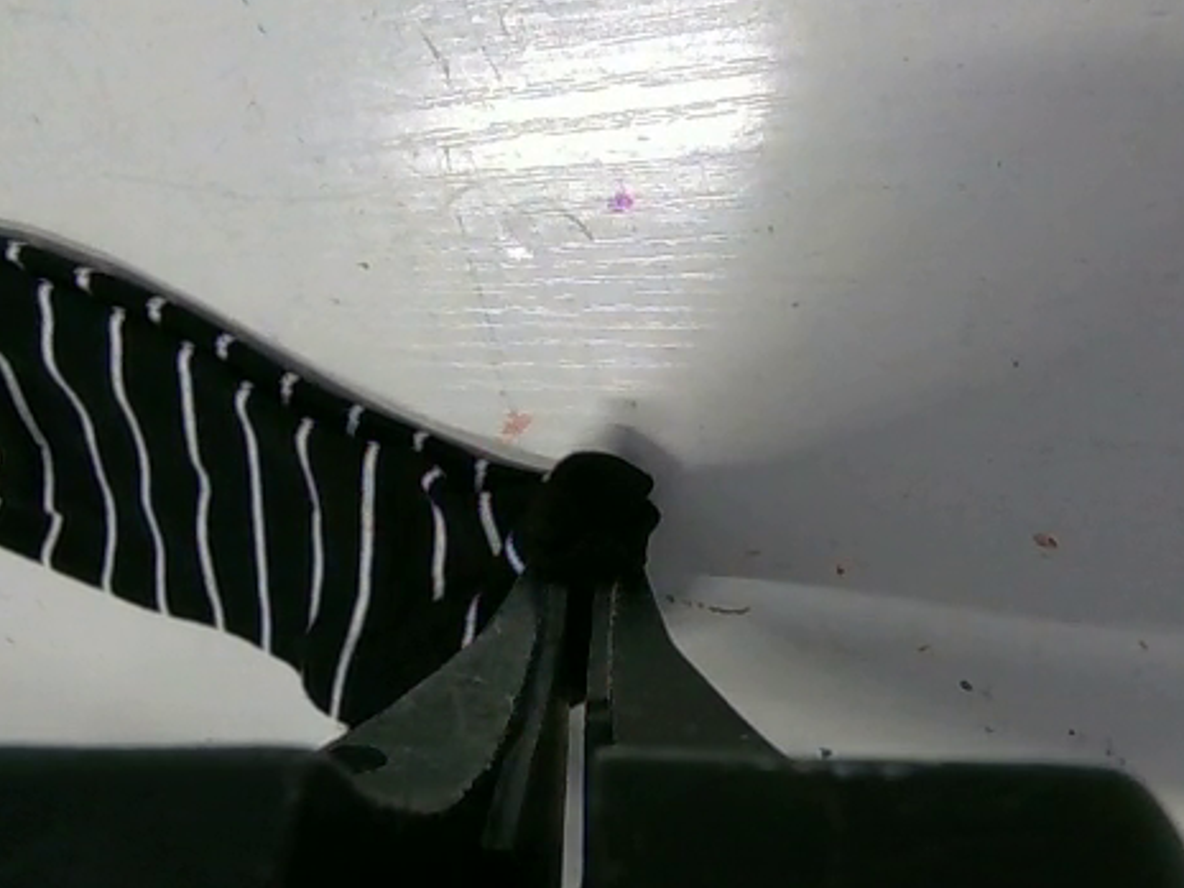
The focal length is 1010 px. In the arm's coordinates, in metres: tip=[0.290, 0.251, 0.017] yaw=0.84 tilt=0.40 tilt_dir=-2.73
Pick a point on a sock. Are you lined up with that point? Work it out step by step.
Sock: at (62, 409)
Going straight down, the gripper lands at: (607, 542)
Error right in the picture ≈ -0.097 m
Error up in the picture ≈ 0.005 m
Picture right, in the arm's axes = (cos(yaw), sin(yaw)) = (cos(0.84), sin(0.84)) = (0.667, 0.745)
Picture up, in the arm's axes = (-sin(yaw), cos(yaw)) = (-0.745, 0.667)
Move = error right × picture right + error up × picture up = -0.097 × (0.667, 0.745) + 0.005 × (-0.745, 0.667) = (-0.068, -0.069) m
New position = tip + move = (0.290, 0.251) + (-0.068, -0.069) = (0.222, 0.182) m
Length of the move = √((-0.068)² + (-0.069)²) = 0.097 m
Lined up (within 0.02 m)? 0.097 ≥ 0.02, so no
